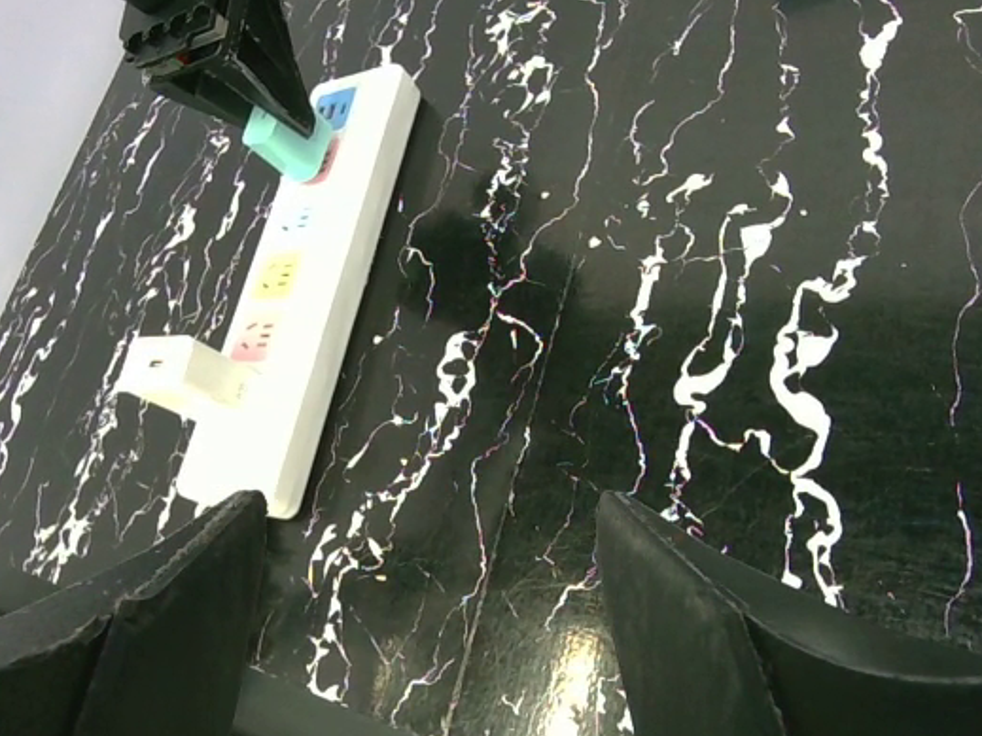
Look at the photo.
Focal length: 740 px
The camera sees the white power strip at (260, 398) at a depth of 428 mm.
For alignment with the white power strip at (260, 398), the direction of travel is left.
